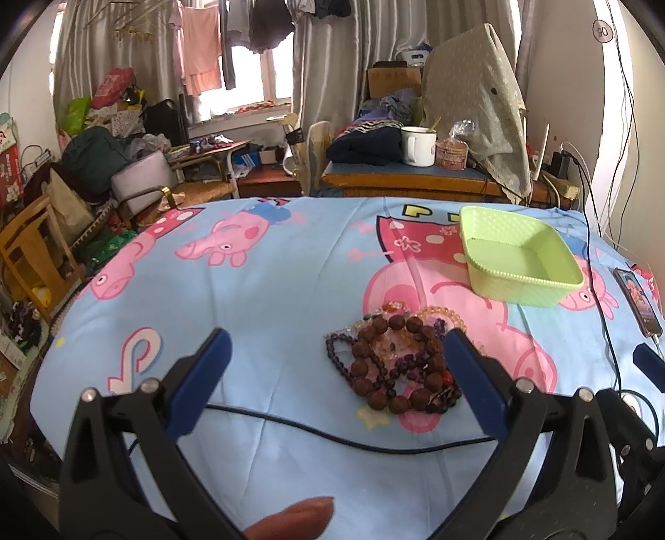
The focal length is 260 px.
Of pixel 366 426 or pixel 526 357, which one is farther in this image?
pixel 526 357

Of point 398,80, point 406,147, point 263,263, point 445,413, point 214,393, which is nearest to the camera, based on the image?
point 445,413

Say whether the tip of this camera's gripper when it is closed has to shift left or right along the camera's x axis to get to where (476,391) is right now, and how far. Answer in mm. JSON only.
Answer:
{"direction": "right", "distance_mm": 50}

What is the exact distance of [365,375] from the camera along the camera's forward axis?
19.9 centimetres

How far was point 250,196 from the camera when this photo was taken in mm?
1654

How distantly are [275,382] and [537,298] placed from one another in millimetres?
297

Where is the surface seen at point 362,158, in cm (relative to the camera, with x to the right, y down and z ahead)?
(6.1, -24.2, 56.1)

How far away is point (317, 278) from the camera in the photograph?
0.313m

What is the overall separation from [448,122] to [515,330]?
1.680 feet

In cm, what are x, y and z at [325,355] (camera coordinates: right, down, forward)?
(-1.0, 8.7, 22.7)

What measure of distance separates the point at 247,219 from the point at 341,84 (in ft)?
4.343

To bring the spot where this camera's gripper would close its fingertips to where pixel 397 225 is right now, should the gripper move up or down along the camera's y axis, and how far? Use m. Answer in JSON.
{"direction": "up", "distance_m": 0.095}

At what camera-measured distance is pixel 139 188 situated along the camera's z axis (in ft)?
3.809

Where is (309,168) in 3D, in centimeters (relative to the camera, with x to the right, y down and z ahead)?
(-13.4, -46.9, 120.8)

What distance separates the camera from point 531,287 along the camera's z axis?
0.721 ft

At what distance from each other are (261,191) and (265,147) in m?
0.497

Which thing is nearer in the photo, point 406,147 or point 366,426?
point 366,426

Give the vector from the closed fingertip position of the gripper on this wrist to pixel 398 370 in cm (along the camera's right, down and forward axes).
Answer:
(5.4, 5.8, 7.2)

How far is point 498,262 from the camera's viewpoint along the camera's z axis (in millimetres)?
312

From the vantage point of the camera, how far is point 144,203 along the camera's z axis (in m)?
1.185

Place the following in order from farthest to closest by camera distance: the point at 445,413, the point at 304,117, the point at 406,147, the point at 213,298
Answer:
the point at 304,117
the point at 406,147
the point at 213,298
the point at 445,413

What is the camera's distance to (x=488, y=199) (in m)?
0.500

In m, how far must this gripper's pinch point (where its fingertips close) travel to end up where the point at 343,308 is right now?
0.144

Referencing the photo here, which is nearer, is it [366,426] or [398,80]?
[366,426]

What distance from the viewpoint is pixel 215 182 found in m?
1.516

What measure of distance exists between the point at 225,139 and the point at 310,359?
176.6 centimetres

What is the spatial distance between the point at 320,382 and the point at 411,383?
0.079 meters
